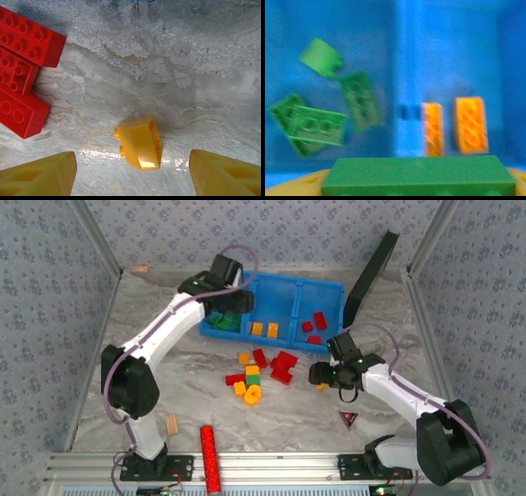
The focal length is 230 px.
I'd like to know the distance between the spot at pixel [503, 146] and the green brick at [420, 176].
254 mm

Give me the depth of the green brick at [420, 176].
77 mm

Does the blue bin at [406, 43] or the green bricks at [317, 125] sit farther from the camera?
the green bricks

The blue bin at [406, 43] and the green bricks at [317, 125]: distance?
123 mm

